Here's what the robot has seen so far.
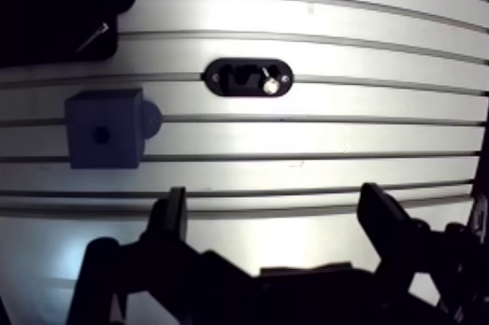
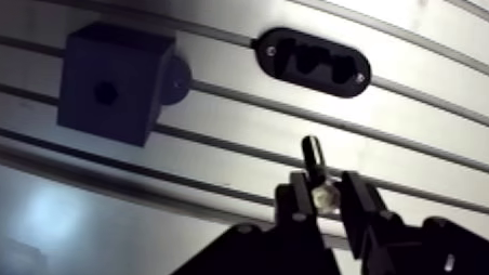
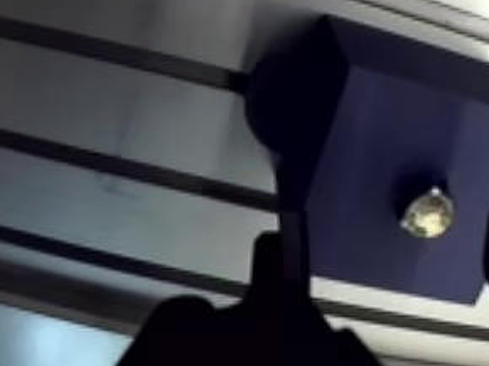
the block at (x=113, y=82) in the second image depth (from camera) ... 29cm
